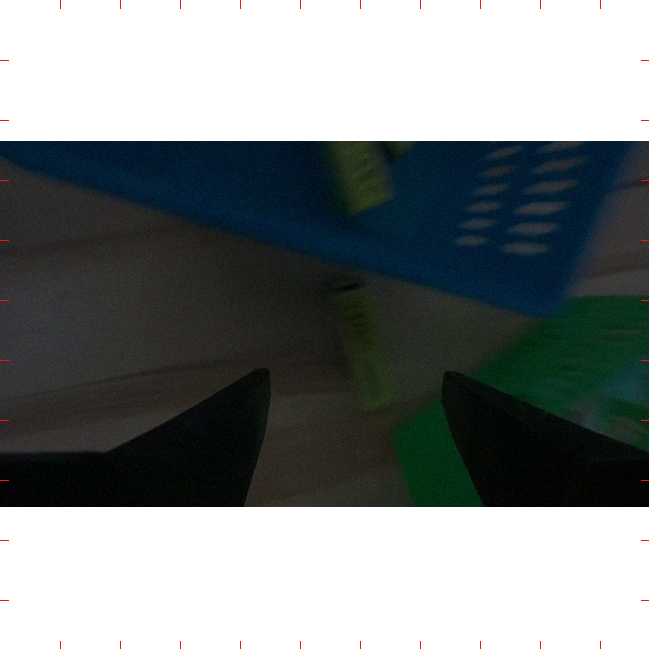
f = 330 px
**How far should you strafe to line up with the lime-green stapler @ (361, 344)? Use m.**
right by 0.006 meters

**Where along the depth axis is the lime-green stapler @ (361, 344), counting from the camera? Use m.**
0.155 meters

